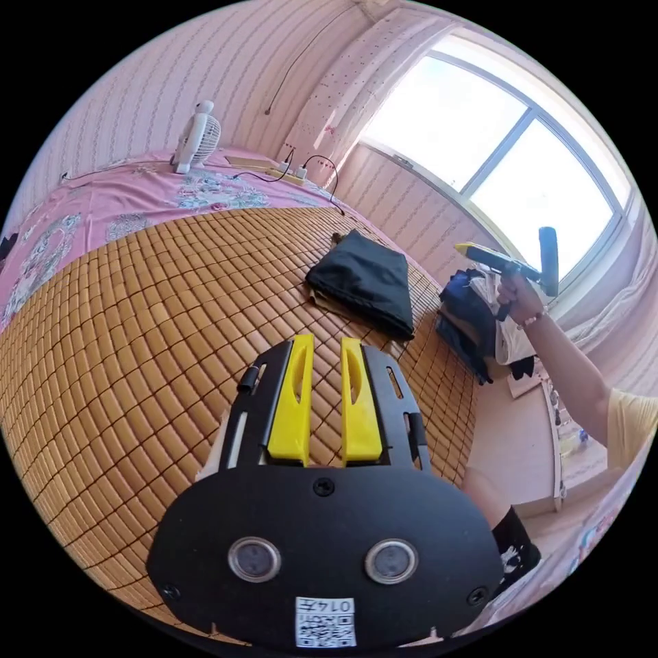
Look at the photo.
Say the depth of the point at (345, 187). Approximately 120.9 centimeters.
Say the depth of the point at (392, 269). Approximately 48.3 centimeters.
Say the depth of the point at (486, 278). Approximately 37.4 centimeters.
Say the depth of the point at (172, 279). Approximately 23.6 centimeters.
